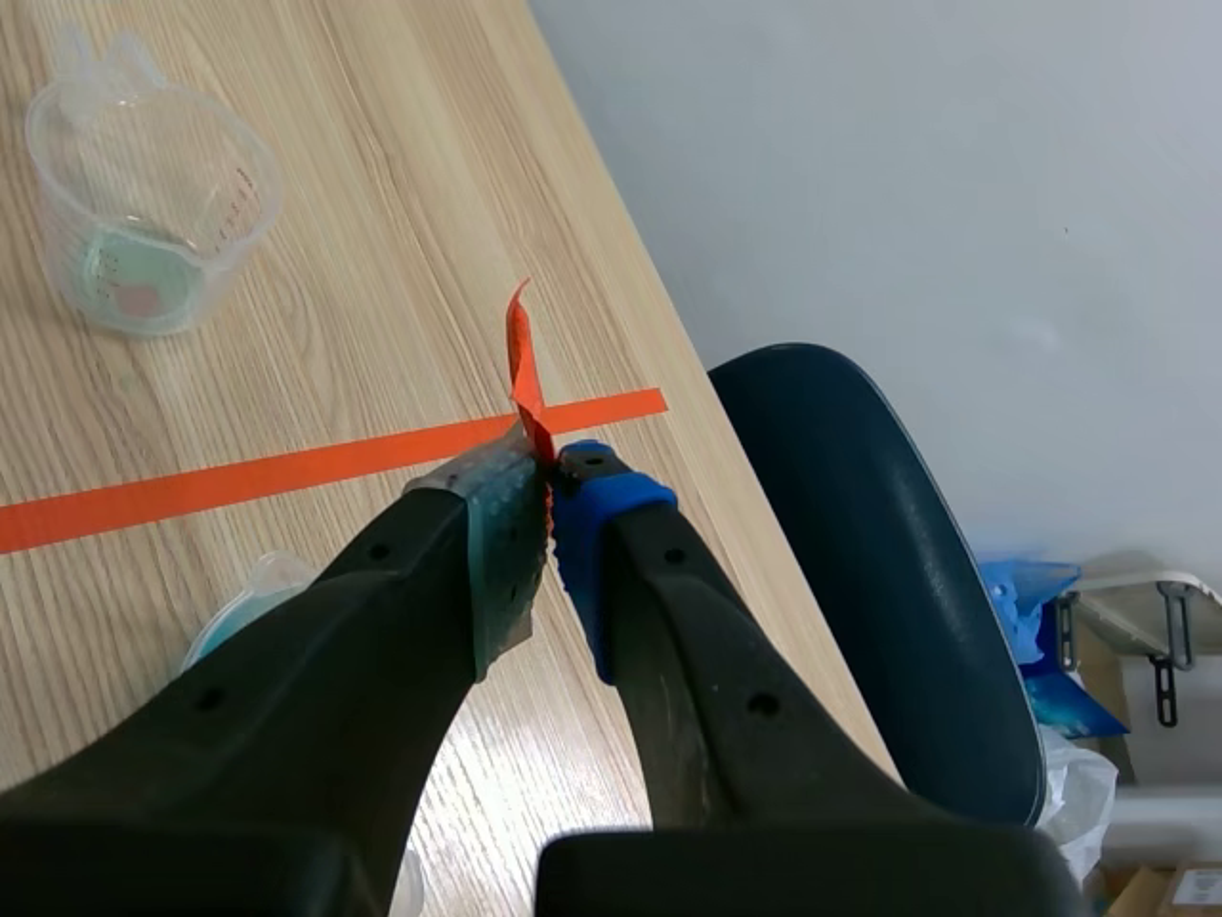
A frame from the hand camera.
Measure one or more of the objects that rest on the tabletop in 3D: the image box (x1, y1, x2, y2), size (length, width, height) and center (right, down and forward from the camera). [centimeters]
1. clear plastic measuring cup: [25, 27, 283, 336]; [19.9, 9.7, 8.8]; [-21.9, -15.7, 36.0] cm

